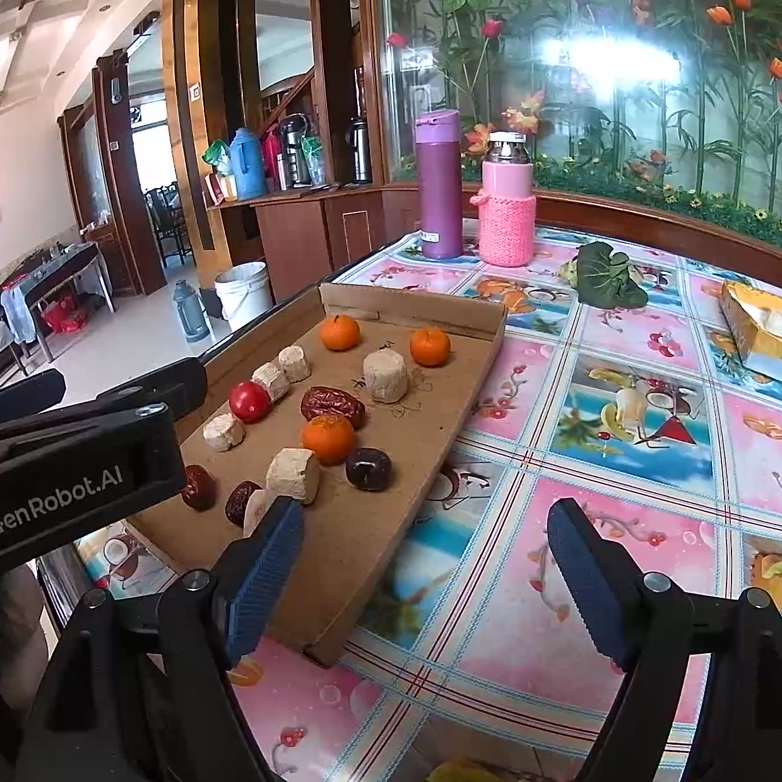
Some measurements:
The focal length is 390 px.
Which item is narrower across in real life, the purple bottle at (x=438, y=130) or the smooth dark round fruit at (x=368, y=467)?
smooth dark round fruit
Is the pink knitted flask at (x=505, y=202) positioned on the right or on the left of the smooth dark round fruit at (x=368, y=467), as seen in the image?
right
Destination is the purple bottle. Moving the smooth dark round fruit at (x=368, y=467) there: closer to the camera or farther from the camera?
farther
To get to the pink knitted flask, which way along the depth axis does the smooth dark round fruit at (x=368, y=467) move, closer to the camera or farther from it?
farther
